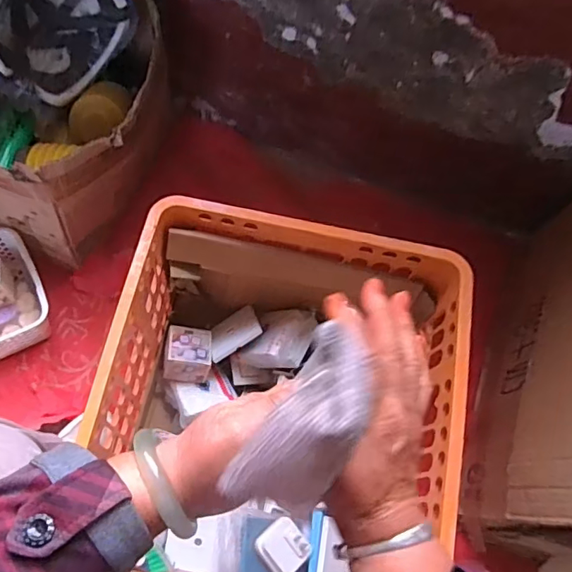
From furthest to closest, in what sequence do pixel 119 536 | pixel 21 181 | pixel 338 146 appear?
pixel 338 146 > pixel 21 181 > pixel 119 536

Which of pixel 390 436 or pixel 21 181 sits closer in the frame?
pixel 390 436

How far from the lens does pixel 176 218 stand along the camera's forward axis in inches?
25.98

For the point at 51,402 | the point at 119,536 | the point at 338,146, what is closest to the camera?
the point at 119,536

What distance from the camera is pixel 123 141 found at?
71.8 centimetres

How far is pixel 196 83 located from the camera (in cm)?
95.0

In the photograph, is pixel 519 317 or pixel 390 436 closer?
pixel 390 436

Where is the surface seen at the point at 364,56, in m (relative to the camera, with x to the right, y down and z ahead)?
(0.107, -0.334, 0.843)

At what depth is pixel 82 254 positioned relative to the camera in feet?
2.897

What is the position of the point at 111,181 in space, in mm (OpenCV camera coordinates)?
(-267, -156, 780)

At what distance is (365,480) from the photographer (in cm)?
29.3

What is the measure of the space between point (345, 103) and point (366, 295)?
0.673m

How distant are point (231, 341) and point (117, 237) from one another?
0.978 feet

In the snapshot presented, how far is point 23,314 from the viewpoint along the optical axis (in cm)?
82.1

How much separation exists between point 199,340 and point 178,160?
358 millimetres

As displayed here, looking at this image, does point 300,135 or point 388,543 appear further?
point 300,135

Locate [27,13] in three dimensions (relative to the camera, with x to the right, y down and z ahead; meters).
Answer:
(-0.402, -0.417, 0.803)

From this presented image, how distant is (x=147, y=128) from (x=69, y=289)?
30.2 cm

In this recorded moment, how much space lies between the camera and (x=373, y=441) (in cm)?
30.0

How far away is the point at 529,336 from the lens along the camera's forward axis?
2.684 ft

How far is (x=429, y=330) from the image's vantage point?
71.2cm

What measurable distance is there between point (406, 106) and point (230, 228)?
40.4 cm

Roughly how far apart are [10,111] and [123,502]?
77.3cm
